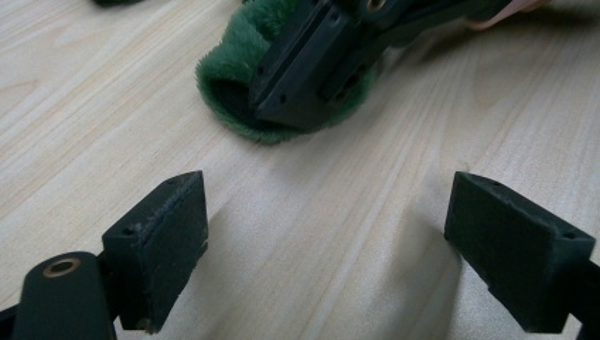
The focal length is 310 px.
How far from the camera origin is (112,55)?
0.470 feet

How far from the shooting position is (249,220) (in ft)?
0.35

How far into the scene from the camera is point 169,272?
0.07m

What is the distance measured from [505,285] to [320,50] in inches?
2.93

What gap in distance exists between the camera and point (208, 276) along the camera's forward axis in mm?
98

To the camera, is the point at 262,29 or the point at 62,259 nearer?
the point at 62,259

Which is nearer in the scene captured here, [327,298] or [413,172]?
[327,298]

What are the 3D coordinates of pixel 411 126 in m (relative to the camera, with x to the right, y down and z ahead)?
(0.045, -0.018, 0.124)

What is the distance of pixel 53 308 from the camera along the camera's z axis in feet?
0.14

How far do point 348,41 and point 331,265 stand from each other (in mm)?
69

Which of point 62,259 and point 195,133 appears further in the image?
point 195,133

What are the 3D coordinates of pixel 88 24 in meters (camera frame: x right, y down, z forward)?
(-0.107, -0.073, 0.154)

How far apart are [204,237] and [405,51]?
4.75 inches

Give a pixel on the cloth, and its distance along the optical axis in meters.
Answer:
(234,78), 0.113 meters

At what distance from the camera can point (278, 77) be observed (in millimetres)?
98

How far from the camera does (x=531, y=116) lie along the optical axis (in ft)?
0.41

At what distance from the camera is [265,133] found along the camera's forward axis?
0.12 metres

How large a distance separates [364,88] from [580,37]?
0.12 metres
